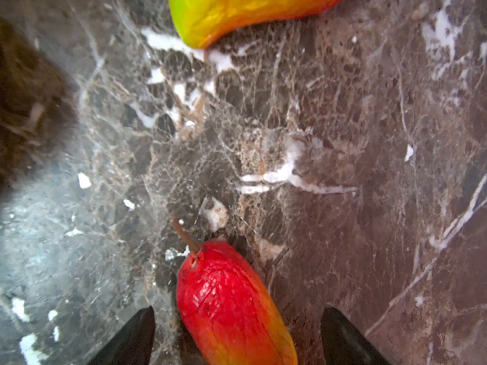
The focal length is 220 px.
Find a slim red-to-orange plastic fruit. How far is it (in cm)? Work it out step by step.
Location: (230, 316)
Endpoints: (193, 337), (269, 295)
Apparent size = sqrt((269 - 193)^2 + (337 - 295)^2) = 87 px
Real size: about 3.5 cm
Depth = focal length * real size / apparent size = 220 * 3.5 / 87 = 8.9 cm
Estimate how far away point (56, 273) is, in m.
0.098
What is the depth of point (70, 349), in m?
0.105
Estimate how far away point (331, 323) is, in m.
0.086
